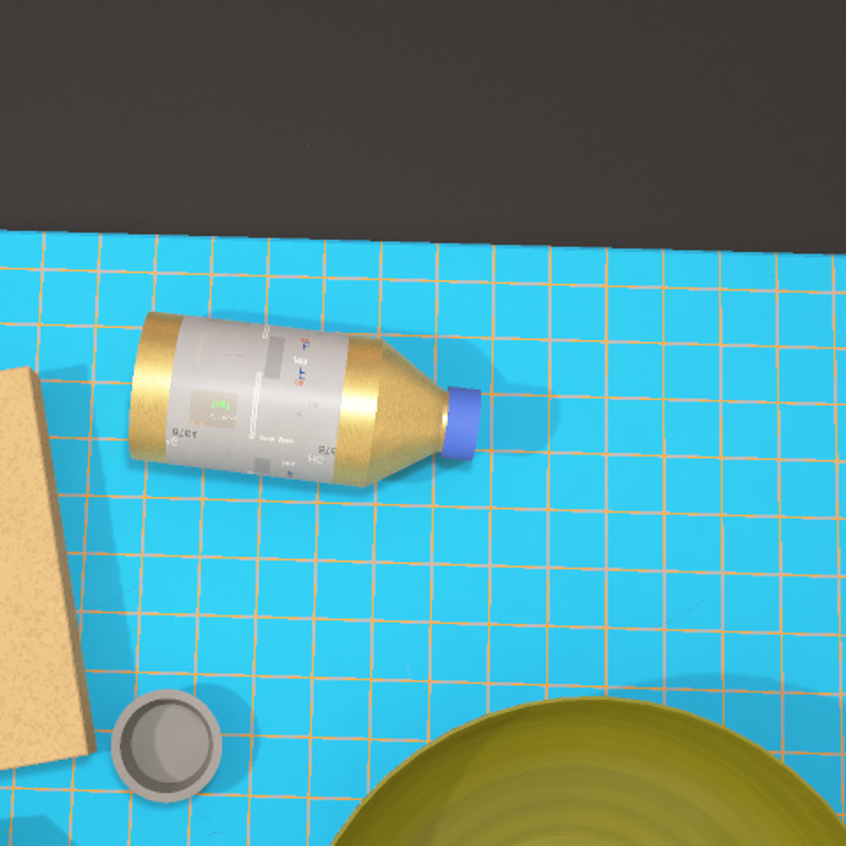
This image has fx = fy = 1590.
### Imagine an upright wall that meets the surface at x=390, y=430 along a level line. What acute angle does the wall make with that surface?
about 50 degrees

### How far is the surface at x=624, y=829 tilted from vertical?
about 64 degrees

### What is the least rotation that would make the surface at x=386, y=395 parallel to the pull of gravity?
about 57 degrees

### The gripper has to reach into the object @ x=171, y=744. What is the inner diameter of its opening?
about 3.8 centimeters

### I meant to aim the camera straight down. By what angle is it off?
about 9 degrees

